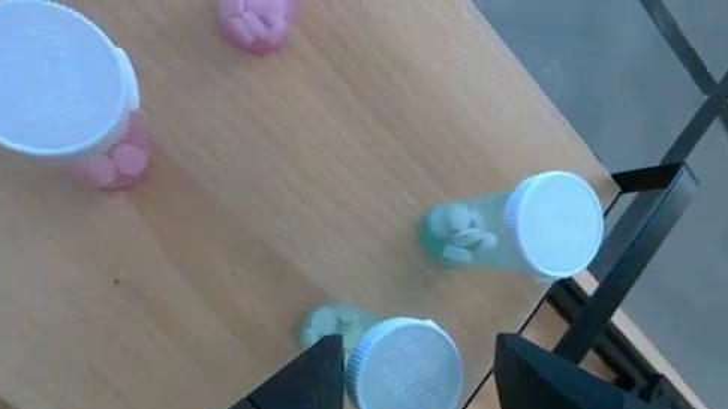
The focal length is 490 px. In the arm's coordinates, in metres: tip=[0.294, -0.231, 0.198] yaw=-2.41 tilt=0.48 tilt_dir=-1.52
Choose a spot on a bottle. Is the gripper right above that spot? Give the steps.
Bottle: at (526, 229)
Where the gripper would land: (358, 325)
Gap right in the picture ≈ 0.025 m
Gap up in the picture ≈ 0.028 m
Picture right, in the arm's axes = (cos(yaw), sin(yaw)) = (cos(-2.41), sin(-2.41)) = (-0.744, -0.668)
Picture up, in the arm's axes = (-sin(yaw), cos(yaw)) = (0.668, -0.744)
Move = gap right * picture right + gap up * picture up = 0.025 * (-0.744, -0.668) + 0.028 * (0.668, -0.744) = (0.000, -0.038) m
Goal = tip + move = (0.294, -0.231) + (0.000, -0.038) = (0.294, -0.269) m
Length of the move = sqrt(0.000^2 + (-0.038)^2) = 0.038 m
Lined up (within 0.02 m)? 0.038 >= 0.02, so no
